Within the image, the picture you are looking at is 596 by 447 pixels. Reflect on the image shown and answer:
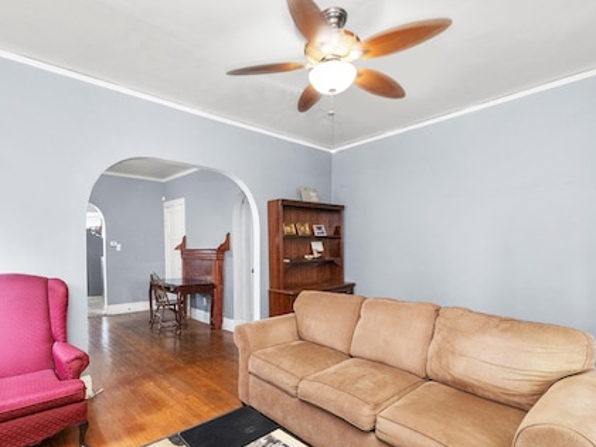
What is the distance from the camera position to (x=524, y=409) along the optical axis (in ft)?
5.50

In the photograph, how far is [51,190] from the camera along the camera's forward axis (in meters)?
2.72

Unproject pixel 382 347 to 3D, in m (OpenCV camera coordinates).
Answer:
(0.58, 0.85, 2.27)

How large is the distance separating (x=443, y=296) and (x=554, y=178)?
1.55 meters

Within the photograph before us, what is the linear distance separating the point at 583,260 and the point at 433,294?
1.39 m

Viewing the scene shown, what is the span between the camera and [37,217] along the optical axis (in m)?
2.65

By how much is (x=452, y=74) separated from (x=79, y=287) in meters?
3.66

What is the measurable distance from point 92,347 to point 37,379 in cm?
227

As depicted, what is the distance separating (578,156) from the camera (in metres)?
2.96

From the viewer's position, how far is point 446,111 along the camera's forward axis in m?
3.73

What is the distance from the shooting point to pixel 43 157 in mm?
2699

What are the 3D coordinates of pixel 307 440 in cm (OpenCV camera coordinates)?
(6, 137, 206)

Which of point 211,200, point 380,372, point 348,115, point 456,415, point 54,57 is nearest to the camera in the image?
point 456,415

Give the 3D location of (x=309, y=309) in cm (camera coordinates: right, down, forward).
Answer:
(9, 74, 284)

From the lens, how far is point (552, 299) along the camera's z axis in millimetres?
3035

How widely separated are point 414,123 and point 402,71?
4.30ft

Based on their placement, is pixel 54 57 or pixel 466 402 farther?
pixel 54 57

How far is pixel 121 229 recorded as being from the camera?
6.44 m

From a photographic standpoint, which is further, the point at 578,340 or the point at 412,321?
the point at 412,321

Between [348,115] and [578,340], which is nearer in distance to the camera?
[578,340]

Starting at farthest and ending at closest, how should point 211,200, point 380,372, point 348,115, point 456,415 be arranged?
point 211,200, point 348,115, point 380,372, point 456,415

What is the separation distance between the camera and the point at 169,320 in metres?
5.63

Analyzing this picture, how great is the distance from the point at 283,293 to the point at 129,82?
2.66 metres
